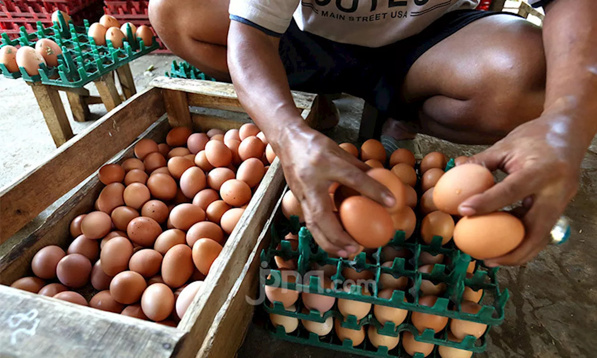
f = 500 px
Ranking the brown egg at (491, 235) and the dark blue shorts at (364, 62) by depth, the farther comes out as the dark blue shorts.
